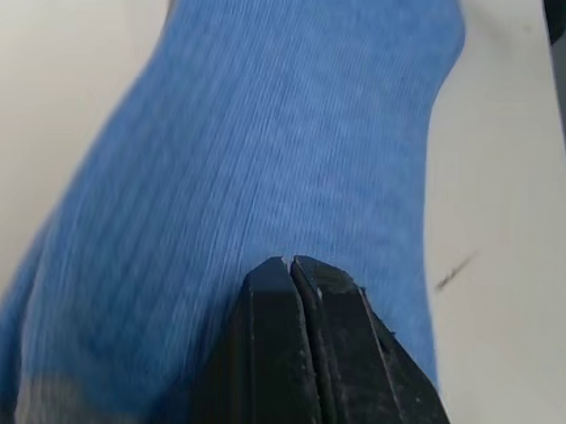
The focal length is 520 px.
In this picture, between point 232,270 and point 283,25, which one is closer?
point 232,270

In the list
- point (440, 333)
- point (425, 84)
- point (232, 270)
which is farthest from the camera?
point (425, 84)

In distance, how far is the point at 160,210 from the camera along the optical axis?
95 mm

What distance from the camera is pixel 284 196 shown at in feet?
0.358

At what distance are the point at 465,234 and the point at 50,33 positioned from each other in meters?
0.114

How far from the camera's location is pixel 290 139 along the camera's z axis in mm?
117

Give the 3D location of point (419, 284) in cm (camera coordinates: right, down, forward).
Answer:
(3.1, 1.6, 12.0)

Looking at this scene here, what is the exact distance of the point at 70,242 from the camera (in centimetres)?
8.4

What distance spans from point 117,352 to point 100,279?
0.041ft

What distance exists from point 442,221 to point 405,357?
0.071m

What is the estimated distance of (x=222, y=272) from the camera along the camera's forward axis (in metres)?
0.094

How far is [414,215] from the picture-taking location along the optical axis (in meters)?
0.129

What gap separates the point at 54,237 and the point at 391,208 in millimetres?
75

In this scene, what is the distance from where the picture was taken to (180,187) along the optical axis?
3.89 inches

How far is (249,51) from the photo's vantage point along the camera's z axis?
4.84 inches

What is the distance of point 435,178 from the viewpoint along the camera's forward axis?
14.0cm

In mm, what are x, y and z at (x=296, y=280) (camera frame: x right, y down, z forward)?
(2, 11, 82)

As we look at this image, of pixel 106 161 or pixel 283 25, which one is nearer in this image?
pixel 106 161

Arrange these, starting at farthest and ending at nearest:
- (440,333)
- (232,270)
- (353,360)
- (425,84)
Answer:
(425,84), (440,333), (232,270), (353,360)

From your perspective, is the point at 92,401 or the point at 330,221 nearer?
the point at 92,401

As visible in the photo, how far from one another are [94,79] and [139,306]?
6.0cm

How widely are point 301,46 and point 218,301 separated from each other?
7.2 cm

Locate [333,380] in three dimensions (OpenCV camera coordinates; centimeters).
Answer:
(0.6, 2.0, 6.1)
